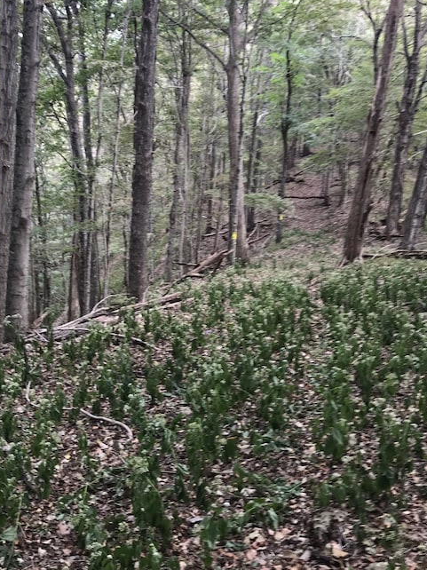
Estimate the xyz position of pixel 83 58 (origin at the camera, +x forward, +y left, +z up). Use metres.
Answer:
(15.09, 4.11, 7.18)

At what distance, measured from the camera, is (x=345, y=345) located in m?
5.82

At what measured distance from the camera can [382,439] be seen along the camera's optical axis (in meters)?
4.04

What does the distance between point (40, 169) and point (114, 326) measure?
537 inches

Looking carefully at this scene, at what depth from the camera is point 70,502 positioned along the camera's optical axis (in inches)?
163

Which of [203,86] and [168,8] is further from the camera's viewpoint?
[203,86]

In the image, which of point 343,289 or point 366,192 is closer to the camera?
point 343,289

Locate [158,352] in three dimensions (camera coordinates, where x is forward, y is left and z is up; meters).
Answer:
(6.91, 0.77, -0.93)

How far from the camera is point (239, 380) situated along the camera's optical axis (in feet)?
18.8

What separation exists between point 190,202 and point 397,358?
21.4 metres

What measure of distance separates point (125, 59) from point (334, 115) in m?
8.13

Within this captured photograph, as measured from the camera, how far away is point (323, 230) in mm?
21779

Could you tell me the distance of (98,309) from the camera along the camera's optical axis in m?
9.55

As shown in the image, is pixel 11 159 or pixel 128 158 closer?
pixel 11 159

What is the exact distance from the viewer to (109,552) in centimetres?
334

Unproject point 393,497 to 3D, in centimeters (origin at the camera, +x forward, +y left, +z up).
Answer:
(385, -133, -157)

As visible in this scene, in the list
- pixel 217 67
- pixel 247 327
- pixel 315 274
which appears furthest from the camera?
pixel 217 67

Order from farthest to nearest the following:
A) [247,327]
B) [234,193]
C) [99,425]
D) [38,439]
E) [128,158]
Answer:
[128,158], [234,193], [247,327], [99,425], [38,439]

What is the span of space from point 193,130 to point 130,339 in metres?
17.8

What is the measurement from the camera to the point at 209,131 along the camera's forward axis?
855 inches

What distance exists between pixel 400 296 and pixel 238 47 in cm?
952

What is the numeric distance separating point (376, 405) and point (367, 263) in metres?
8.01

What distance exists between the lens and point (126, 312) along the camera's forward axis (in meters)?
7.91
